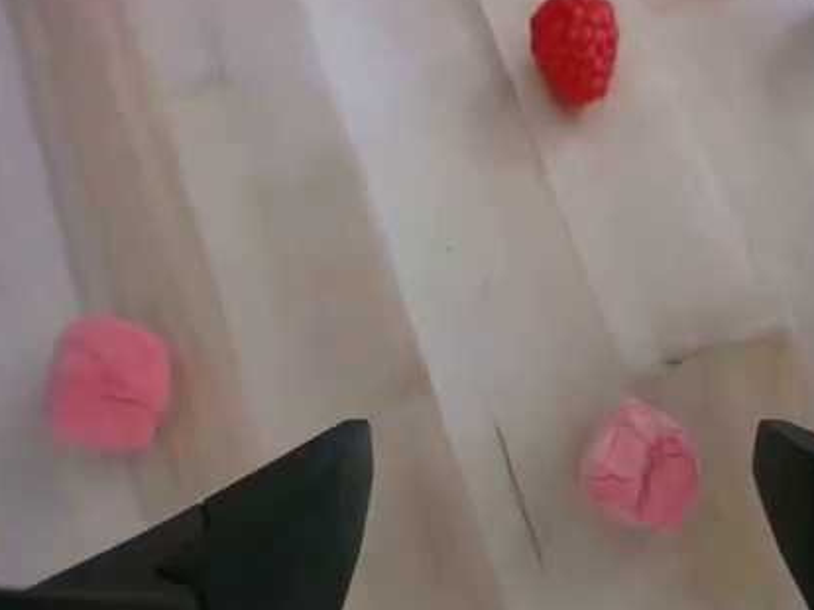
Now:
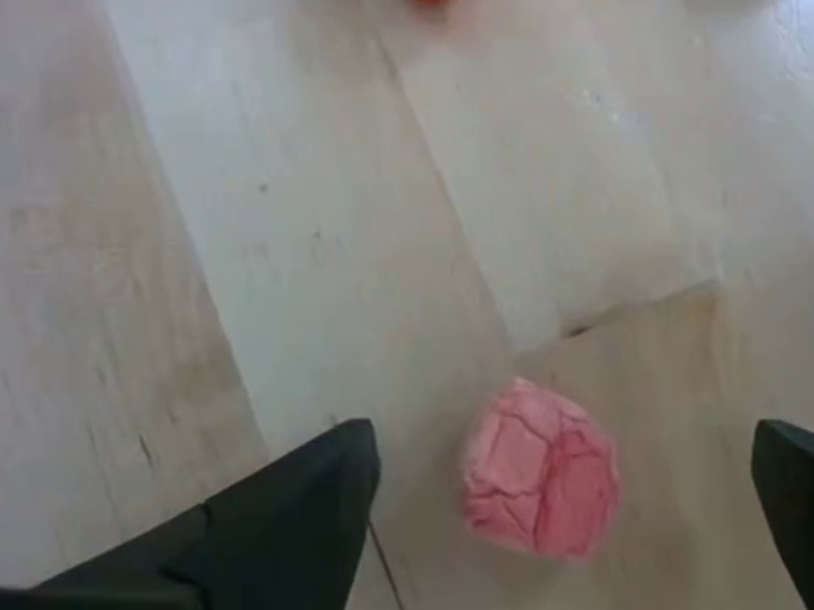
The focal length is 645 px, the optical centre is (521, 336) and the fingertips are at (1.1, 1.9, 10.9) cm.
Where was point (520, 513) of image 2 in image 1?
[628, 493]
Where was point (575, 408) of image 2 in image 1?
[670, 420]
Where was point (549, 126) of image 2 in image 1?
[658, 202]
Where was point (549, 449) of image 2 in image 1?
[650, 449]
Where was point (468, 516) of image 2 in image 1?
[591, 493]
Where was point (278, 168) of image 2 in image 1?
[459, 234]
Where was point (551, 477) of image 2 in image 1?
[651, 469]
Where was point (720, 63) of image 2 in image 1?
[801, 145]
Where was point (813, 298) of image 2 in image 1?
out of view
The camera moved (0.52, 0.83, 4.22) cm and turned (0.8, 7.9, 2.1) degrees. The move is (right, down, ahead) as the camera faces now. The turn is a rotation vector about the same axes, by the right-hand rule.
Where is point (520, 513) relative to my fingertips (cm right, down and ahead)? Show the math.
In image 1: (628, 493)
Lens distortion: small
With the camera's turn undone = (628, 493) rotated by (-0.8, -7.9, -2.1) degrees = (544, 498)
Parallax in x = 544 - 520 = 24 px
Pixels from centre = 544 - 521 = 23 px
Depth = (focal length * move right - pixels from centre * move ahead) / parallax = (645 * 0.52 - 23 * 4.22) / 24 = (335.4 - 97.06) / 24 = 238.34 / 24 = 9.9 cm
Right of the camera = (x - centre x) * depth / focal length = (520 - 521) * 9.9 / 645 = 0.0 cm
Down from the camera = (y - centre y) * depth / focal length = (513 - 336) * 9.9 / 645 = 2.7 cm
From the fingertips = (right, down, depth) - fingertips = (0.0, 2.7, 9.9) - (1.1, 1.9, 10.9) = (-1.1, 0.8, -1.0) cm
Is that point where the fingertips would close? yes
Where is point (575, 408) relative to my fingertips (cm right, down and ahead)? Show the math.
In image 1: (670, 420)
Lens distortion: small, but the parallax is too slight for a reliable depth
Estimated depth: about 10.2 cm
Right of the camera = (x - centre x) * depth / focal length = (575 - 521) * 10.2 / 645 = 0.9 cm
Down from the camera = (y - centre y) * depth / focal length = (408 - 336) * 10.2 / 645 = 1.1 cm
From the fingertips = (right, down, depth) - fingertips = (0.9, 1.1, 10.2) - (1.1, 1.9, 10.9) = (-0.2, -0.8, -0.7) cm
Is that point where the fingertips would close? yes
